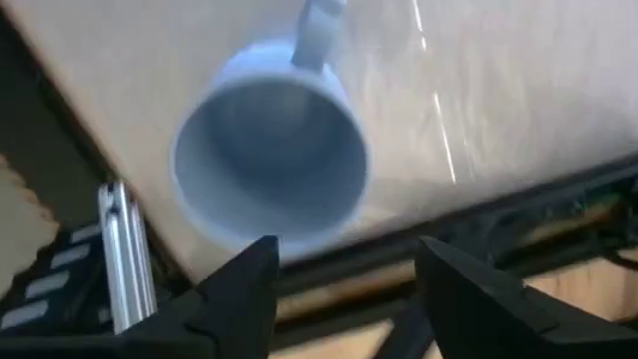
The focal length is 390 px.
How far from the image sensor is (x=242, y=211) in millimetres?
205

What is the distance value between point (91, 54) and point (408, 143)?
0.200 meters

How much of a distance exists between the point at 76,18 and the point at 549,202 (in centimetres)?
32.5

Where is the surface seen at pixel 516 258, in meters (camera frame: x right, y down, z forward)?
(0.156, 0.063, 0.304)

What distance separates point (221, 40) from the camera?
0.734 ft

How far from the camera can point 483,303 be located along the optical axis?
73 millimetres

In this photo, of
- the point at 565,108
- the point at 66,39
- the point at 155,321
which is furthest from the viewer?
the point at 565,108

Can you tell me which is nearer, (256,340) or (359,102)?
(256,340)

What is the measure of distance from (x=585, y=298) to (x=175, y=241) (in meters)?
0.356

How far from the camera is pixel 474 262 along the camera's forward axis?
8.7 centimetres

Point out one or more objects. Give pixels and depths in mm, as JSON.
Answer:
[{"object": "light blue-grey mug", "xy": [271, 151], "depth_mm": 249}]

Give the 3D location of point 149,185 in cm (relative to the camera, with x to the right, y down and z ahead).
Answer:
(-11.4, 0.4, 26.2)

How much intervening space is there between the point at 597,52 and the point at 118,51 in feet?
0.954

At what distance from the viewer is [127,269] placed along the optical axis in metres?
0.241

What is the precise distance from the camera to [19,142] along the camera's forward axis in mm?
245

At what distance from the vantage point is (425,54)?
236mm

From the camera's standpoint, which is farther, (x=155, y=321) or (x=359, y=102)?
(x=359, y=102)

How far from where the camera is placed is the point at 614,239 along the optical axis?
0.299m
